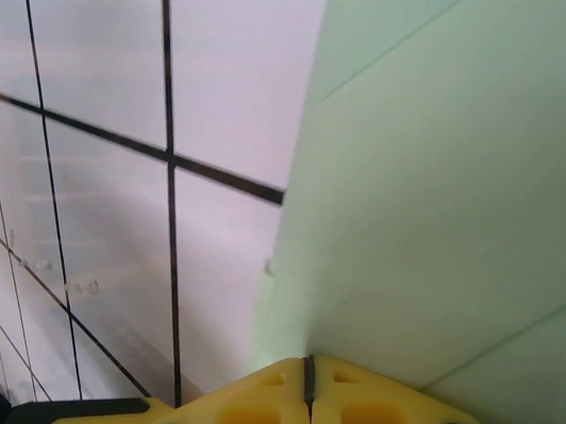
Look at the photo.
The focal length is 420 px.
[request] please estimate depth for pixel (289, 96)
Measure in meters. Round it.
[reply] Maybe 0.08 meters.
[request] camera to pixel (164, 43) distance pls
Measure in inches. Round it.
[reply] The depth is 4 inches.
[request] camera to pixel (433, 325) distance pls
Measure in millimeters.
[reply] I'd estimate 71 millimeters.
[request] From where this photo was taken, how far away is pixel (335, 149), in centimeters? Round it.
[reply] Roughly 8 centimeters from the viewpoint.
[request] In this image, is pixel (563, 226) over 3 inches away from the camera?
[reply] No
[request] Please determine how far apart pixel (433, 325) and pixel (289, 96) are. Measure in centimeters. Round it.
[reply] About 5 centimeters.
